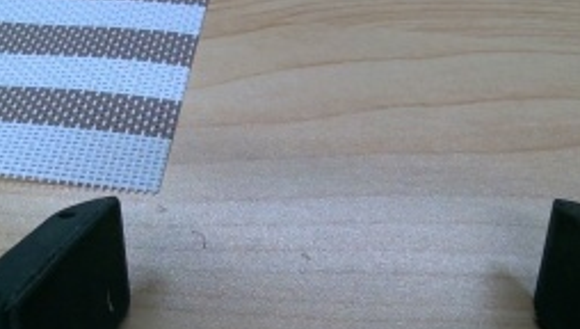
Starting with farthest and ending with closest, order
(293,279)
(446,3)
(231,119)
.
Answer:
(446,3), (231,119), (293,279)

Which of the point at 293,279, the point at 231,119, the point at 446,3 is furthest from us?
the point at 446,3

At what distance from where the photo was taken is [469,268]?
4.05 inches

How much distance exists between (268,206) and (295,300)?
22 millimetres

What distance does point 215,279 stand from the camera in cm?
10.1

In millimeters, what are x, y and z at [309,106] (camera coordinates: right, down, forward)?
(5, -14, 125)

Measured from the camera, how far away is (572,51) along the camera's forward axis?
13.5 centimetres

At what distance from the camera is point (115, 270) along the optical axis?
8.1 centimetres

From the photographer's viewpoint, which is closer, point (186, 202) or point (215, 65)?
point (186, 202)

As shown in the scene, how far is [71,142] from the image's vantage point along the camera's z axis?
11.8 cm

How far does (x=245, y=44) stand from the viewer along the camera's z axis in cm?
13.5

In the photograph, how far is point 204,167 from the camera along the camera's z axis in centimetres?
11.5

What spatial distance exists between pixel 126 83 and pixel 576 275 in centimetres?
10.8

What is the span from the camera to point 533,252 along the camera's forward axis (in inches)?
4.13

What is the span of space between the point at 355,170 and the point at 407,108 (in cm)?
2.3

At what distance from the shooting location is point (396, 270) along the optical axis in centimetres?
10.3

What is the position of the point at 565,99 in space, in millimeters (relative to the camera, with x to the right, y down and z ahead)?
(70, -16, 126)

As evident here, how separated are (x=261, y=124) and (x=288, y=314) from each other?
0.153 feet

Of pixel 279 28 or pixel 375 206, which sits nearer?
pixel 375 206

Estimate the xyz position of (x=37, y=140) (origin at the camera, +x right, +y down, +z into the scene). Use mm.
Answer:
(-61, -6, 119)

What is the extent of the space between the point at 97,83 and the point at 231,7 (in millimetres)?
43

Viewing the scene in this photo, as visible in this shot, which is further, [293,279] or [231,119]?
[231,119]

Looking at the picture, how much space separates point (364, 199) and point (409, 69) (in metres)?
0.041
